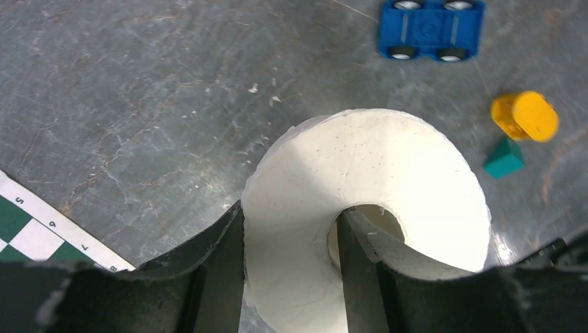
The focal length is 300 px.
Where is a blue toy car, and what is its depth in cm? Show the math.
Pixel: (429, 28)
Edge pixels: (380, 30), (480, 30)
Apparent span = 480 − 380 = 100 px
Physical span ≈ 9.7 cm
Distance from the camera = focal length × physical span / apparent span = 300 × 9.7 / 100 = 29.1 cm
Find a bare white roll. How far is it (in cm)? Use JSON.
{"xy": [360, 156], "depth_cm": 12.2}
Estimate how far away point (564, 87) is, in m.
0.36
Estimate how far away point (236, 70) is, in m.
0.31
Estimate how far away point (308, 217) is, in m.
0.12
